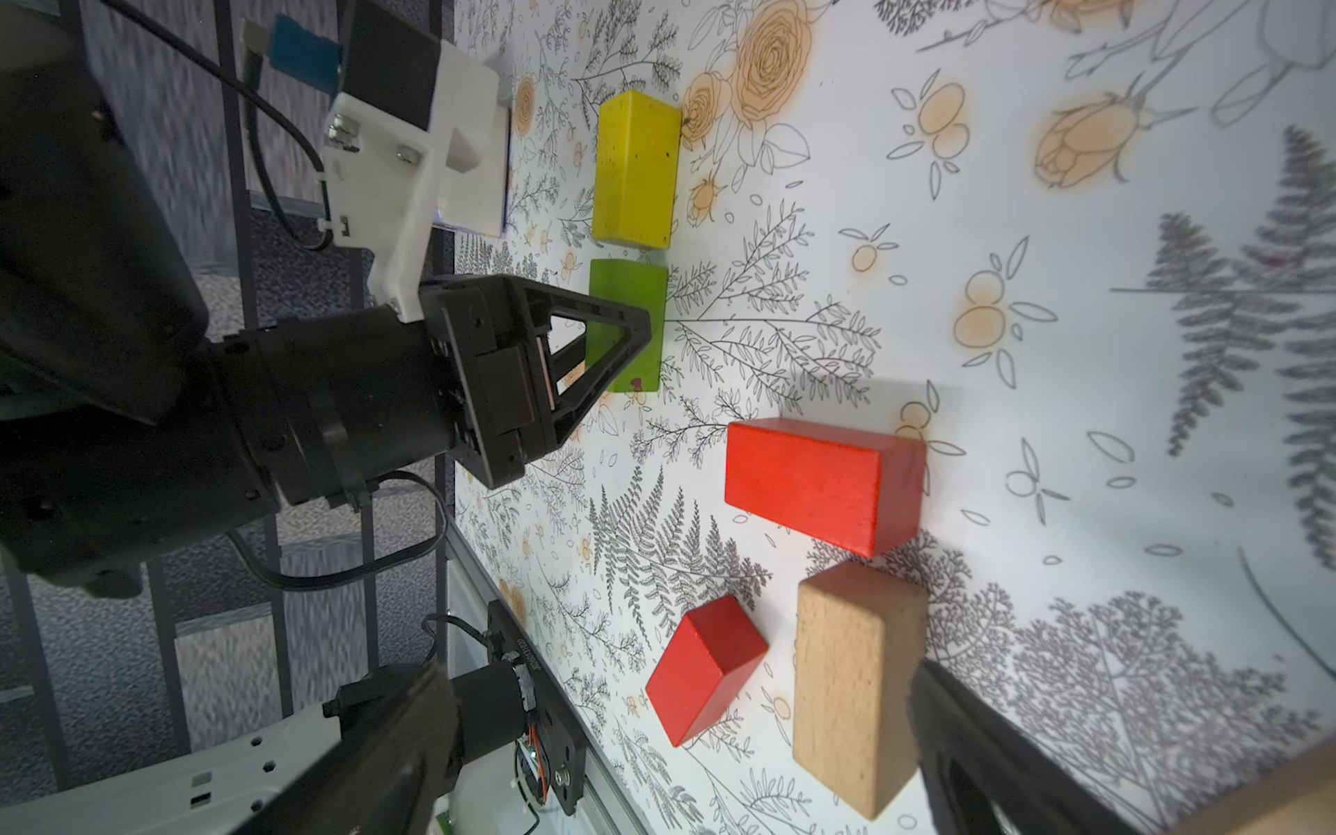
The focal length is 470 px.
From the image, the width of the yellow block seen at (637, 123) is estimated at 3.9 centimeters.
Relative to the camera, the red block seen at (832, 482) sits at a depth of 13.9 centimeters.
